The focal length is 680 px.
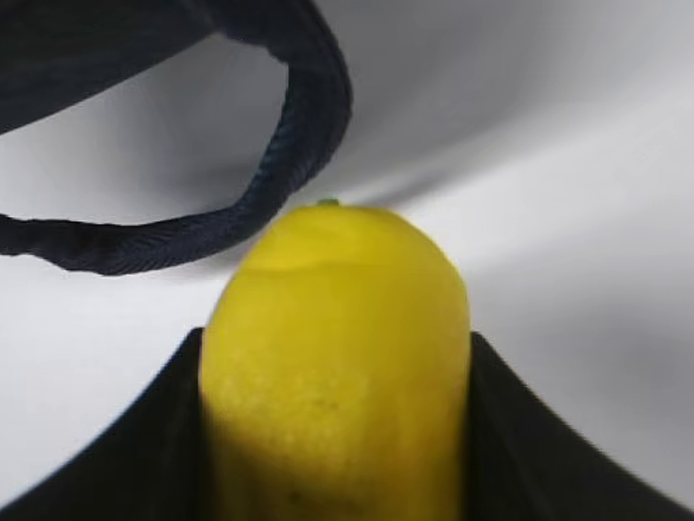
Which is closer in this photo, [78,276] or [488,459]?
[488,459]

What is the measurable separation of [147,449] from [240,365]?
15 millimetres

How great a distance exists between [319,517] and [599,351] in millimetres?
139

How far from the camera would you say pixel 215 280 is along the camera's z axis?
226 mm

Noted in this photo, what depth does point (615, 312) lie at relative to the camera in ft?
0.649

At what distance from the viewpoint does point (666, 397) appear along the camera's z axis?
19.5cm

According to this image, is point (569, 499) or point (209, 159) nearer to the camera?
point (569, 499)

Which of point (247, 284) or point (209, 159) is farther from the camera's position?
point (209, 159)

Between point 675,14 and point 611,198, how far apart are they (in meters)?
0.054

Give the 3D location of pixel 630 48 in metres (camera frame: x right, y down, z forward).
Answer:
(0.081, -0.061, 0.195)

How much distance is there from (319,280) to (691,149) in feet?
0.481

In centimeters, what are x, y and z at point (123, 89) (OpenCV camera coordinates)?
(-7.6, -5.8, 23.1)

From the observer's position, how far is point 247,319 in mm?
90

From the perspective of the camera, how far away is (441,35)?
0.207 meters

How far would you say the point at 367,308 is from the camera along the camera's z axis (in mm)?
89

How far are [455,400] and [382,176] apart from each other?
12.9cm

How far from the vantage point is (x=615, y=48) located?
7.73 inches

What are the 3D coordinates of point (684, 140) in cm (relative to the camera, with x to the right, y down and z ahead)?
(9.5, -3.4, 19.3)

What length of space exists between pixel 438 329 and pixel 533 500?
0.028 m

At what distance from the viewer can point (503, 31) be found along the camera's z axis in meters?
0.203

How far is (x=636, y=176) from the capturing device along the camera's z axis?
7.73 inches
